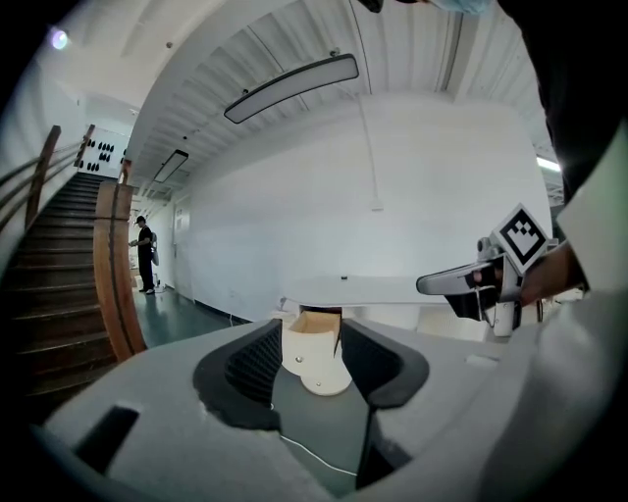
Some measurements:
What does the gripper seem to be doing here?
It seems to be holding a small pale object between its two black ribbed fingers.
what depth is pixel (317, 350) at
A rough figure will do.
52 centimetres
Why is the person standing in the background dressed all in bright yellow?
They aren't; their clothes are dark.
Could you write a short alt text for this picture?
Fisheye view from a gripper in a white-walled room, with a staircase and a person standing in the background.
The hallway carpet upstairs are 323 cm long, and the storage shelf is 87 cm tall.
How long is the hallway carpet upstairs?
323 cm
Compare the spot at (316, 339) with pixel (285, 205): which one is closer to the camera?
the spot at (316, 339)
